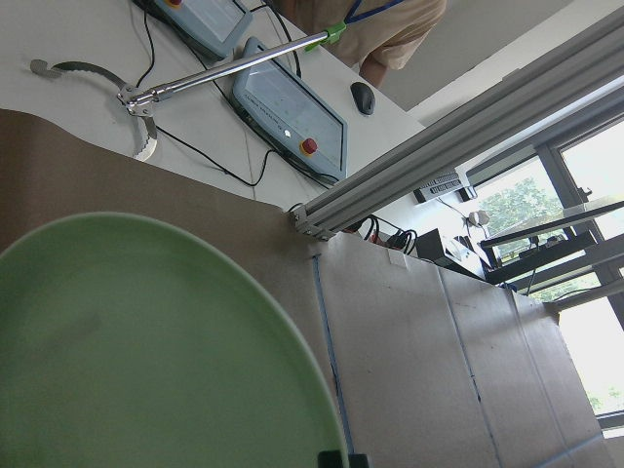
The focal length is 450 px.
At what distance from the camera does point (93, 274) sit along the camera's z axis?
0.711ft

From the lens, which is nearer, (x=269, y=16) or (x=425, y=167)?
(x=425, y=167)

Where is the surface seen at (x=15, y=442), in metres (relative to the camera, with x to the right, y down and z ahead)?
(-0.135, 0.093, 0.204)

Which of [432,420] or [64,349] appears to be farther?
[432,420]

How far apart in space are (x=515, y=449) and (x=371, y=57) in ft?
4.357

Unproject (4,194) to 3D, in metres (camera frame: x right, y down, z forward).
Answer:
(-0.241, -0.033, 0.354)

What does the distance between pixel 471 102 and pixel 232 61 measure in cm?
46.5

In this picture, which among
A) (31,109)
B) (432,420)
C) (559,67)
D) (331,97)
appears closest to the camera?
(559,67)

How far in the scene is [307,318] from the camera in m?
0.562

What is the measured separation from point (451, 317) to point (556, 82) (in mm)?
548

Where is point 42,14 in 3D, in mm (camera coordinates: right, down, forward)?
(-352, -290, 587)

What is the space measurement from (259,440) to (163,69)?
26.11 inches

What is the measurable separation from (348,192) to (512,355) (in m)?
0.711

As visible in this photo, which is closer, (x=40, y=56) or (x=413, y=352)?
(x=40, y=56)

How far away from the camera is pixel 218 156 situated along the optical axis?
2.401 feet

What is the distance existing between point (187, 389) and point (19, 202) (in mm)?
254

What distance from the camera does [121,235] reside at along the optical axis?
216 millimetres

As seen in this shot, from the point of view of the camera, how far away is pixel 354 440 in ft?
1.752

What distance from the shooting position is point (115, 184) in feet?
1.425

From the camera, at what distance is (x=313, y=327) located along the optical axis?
1.850 ft

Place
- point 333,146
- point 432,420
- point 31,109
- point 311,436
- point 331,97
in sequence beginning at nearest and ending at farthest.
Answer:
point 311,436 < point 31,109 < point 432,420 < point 333,146 < point 331,97

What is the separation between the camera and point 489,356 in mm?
943

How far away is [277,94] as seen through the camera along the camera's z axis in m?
0.898
